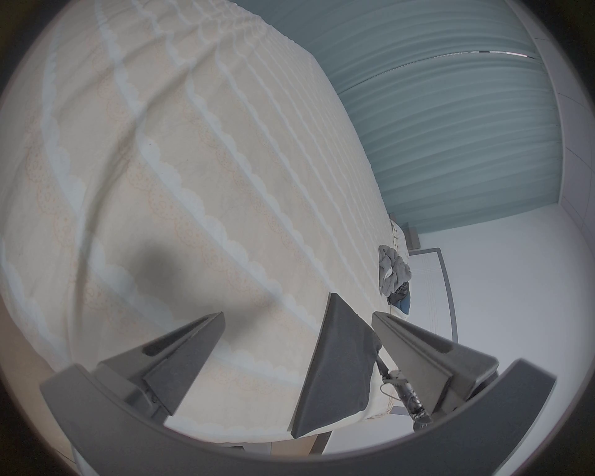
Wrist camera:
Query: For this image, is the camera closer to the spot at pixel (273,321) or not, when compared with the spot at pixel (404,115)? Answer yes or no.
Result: yes
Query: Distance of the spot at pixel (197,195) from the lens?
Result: In this image, the depth of the spot at pixel (197,195) is roughly 4.6 inches.
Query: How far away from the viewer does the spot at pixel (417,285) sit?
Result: The spot at pixel (417,285) has a depth from the camera of 47.3 inches.
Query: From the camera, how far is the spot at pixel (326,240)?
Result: The camera sees the spot at pixel (326,240) at a depth of 10.8 inches.
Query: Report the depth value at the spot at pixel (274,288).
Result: The camera is separated from the spot at pixel (274,288) by 6.6 inches.
